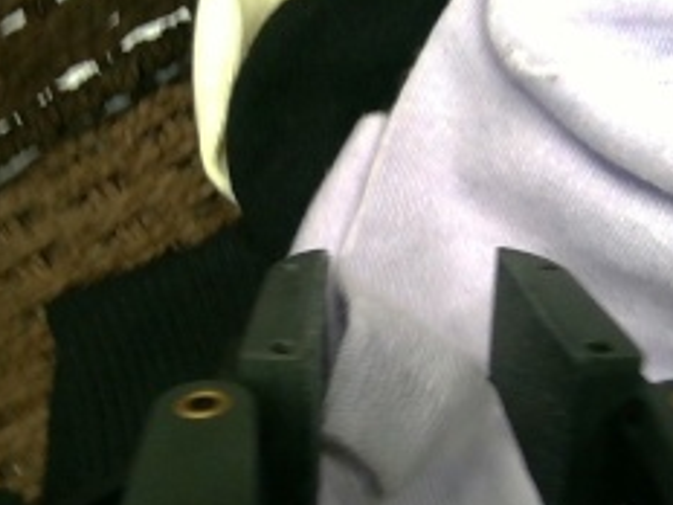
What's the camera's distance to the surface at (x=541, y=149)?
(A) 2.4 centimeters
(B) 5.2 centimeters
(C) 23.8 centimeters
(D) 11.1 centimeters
(D) 11.1 centimeters
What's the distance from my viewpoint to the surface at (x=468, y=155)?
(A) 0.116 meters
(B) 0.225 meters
(A) 0.116 meters
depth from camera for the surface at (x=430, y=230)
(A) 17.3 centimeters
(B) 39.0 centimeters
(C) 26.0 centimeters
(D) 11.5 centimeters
(D) 11.5 centimeters
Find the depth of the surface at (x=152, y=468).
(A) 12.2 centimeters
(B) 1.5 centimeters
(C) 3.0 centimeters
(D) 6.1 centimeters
(D) 6.1 centimeters
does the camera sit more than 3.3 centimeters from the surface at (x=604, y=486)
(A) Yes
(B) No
(A) Yes
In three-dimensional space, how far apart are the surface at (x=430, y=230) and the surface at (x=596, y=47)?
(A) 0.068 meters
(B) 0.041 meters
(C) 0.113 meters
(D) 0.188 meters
(B) 0.041 meters
